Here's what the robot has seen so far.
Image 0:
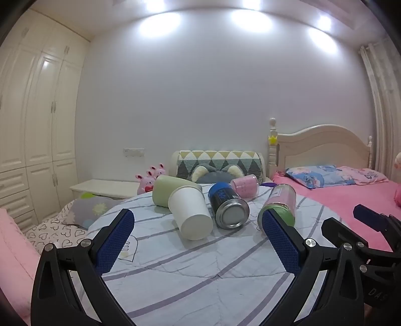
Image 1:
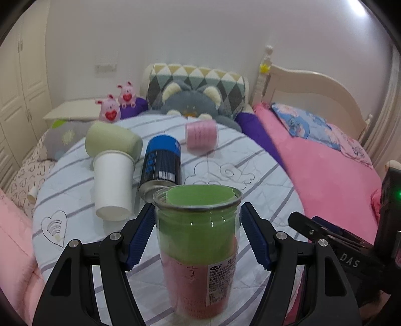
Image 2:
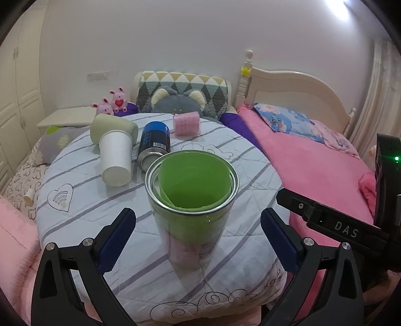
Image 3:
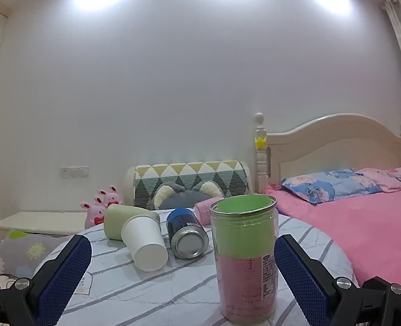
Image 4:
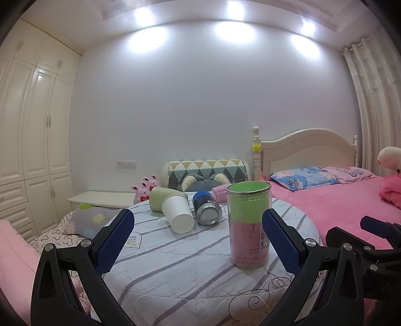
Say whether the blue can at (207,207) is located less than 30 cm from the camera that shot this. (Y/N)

N

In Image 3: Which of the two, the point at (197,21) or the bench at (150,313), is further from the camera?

The point at (197,21)

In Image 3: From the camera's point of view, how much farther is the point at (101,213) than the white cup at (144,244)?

50.3 cm

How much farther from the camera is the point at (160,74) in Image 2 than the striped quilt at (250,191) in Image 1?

72.5 cm

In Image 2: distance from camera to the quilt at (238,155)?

37.5 cm

